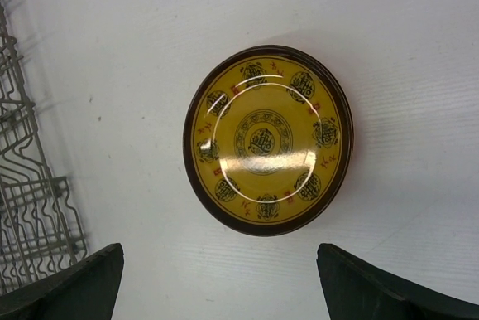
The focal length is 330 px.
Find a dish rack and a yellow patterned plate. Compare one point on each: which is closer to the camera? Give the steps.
Dish rack: pixel (26, 238), depth ≈ 51.6 cm
Yellow patterned plate: pixel (269, 128), depth ≈ 26.6 cm
Comparison: 26.6 < 51.6
Answer: yellow patterned plate
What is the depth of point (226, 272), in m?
0.341
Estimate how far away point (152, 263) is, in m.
0.392
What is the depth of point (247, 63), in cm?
26.2
